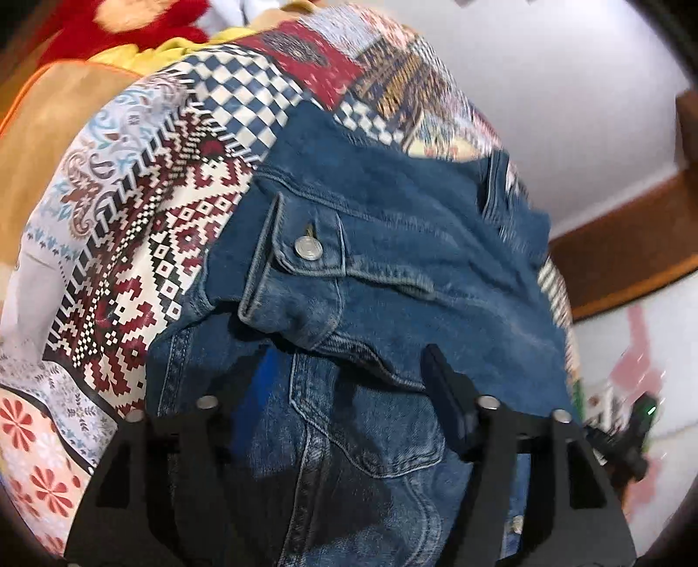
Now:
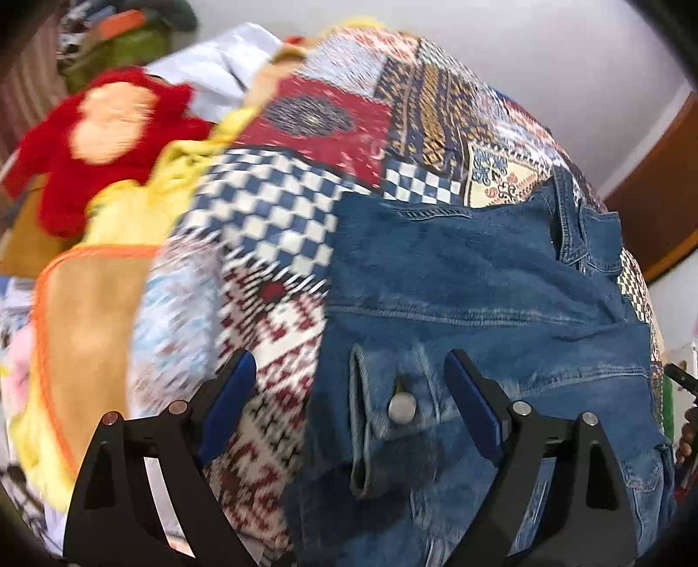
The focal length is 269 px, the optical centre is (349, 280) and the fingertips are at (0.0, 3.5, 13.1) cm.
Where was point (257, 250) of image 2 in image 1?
[214, 111]
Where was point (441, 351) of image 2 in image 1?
[354, 223]
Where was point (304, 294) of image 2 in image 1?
[237, 160]
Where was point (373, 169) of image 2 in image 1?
[332, 96]
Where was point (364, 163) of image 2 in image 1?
[326, 90]
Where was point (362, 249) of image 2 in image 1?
[302, 140]
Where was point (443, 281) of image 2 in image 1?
[365, 187]
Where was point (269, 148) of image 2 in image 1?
[256, 50]
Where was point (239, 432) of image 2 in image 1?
[130, 261]
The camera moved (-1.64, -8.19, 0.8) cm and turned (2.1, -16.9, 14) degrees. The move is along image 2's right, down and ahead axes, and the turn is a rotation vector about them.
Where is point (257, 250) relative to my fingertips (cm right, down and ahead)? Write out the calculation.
Same point in image 1: (214, 111)
Lens distortion: too large to triangulate
Estimated depth ≈ 18.4 cm
Right of the camera ≈ -6.7 cm
Down from the camera ≈ -2.1 cm
From the fingertips = (right, down, depth) - fingertips = (-6.7, -2.1, 18.4) - (0.0, 3.5, 13.1) = (-6.7, -5.6, 5.3) cm
Between the fingers? no
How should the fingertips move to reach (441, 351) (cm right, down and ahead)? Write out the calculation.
Same point in image 1: (354, 223)
Lens distortion: small
With the camera's turn undone = (354, 223) rotated by (-2.1, 16.9, -14) degrees = (421, 222)
Parallax in y = 222 - 351 = -129 px
Pixels from centre = 222 - 280 = -58 px
Depth = (focal length · move down - pixels from centre · move ahead) / parallax = (269 · (-8.19) - (-58) · 0.8) / (-129) = (-2203.11 - (-46.4)) / (-129) = -2156.71 / (-129) = 16.7 cm
Right of the camera ≈ 6.1 cm
Down from the camera ≈ 4.7 cm
From the fingertips = (right, down, depth) - fingertips = (6.1, 4.7, 16.7) - (0.0, 3.5, 13.1) = (6.1, 1.2, 3.6) cm
Between the fingers? no
